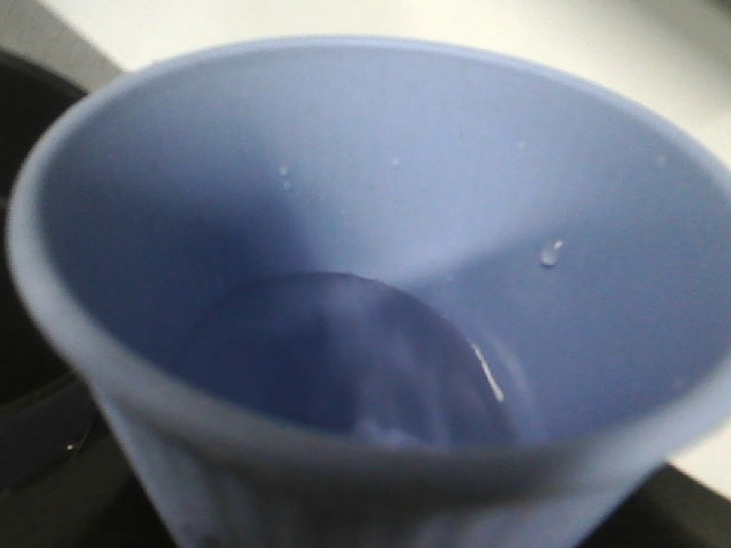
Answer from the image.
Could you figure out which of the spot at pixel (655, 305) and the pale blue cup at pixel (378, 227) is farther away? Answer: The pale blue cup at pixel (378, 227) is the farther one.
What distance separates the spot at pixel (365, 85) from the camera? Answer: 9.5 cm or so.
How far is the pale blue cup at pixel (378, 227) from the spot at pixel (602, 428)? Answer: The distance is about 5.4 cm.
